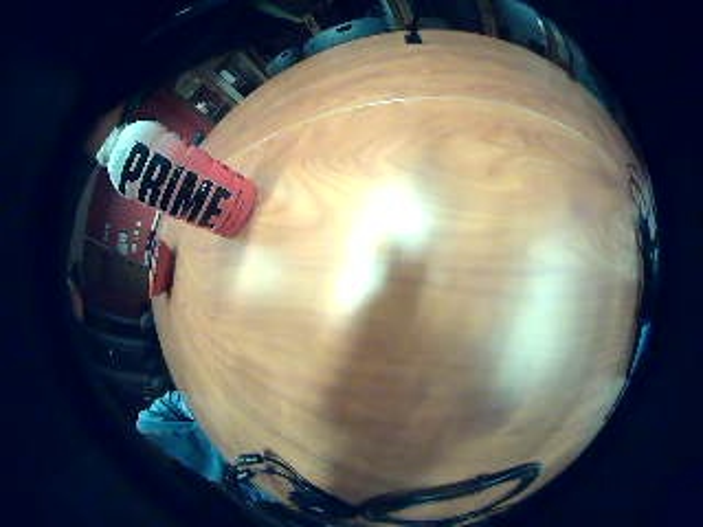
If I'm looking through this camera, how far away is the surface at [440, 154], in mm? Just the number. 75
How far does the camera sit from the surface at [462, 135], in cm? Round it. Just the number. 7
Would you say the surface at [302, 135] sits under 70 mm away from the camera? Nope
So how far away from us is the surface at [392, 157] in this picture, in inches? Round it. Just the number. 3
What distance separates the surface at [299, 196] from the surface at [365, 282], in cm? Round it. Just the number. 8
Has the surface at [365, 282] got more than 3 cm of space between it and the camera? Yep
